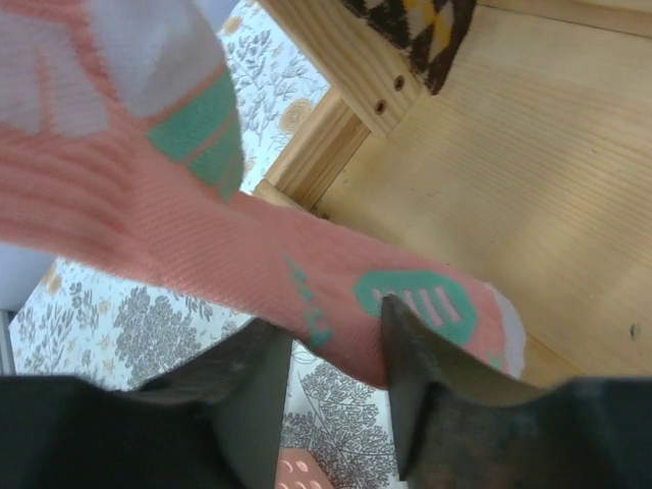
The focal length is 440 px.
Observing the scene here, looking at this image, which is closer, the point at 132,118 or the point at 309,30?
the point at 132,118

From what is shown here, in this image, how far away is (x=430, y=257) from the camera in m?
0.284

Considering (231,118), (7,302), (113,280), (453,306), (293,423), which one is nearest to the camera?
(231,118)

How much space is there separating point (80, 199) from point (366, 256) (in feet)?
0.292

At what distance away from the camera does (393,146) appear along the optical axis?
0.334 m

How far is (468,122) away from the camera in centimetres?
30.3

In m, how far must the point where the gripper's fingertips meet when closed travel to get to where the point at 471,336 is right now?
0.051

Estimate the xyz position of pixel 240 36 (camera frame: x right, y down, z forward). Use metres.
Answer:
(-0.103, -0.253, 0.538)

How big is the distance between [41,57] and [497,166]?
0.257 metres

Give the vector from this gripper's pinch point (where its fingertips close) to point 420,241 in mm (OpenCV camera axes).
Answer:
(59, -22, 143)

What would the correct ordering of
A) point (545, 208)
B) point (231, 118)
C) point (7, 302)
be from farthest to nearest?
point (7, 302) > point (545, 208) > point (231, 118)

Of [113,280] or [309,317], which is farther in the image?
[113,280]

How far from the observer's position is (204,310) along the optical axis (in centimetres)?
40.0

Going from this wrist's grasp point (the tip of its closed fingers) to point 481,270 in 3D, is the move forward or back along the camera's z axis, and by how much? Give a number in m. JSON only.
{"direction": "forward", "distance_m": 0.112}

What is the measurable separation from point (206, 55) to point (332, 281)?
0.068 m

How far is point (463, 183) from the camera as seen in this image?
0.948 ft

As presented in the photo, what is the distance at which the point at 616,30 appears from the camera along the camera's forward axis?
262mm

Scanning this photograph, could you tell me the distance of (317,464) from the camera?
0.899ft

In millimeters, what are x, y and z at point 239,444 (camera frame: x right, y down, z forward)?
(-14, 33, 73)

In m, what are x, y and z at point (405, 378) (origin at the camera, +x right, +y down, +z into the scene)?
(0.017, 0.029, 0.095)

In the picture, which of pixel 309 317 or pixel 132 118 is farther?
pixel 309 317

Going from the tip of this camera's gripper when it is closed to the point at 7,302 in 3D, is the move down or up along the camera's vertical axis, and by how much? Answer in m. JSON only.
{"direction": "down", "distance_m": 0.066}

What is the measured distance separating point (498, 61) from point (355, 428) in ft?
0.880

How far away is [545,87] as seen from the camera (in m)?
0.279

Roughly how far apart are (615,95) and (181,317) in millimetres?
378

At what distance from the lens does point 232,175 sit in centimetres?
11.6

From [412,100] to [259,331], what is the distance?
10.86 inches
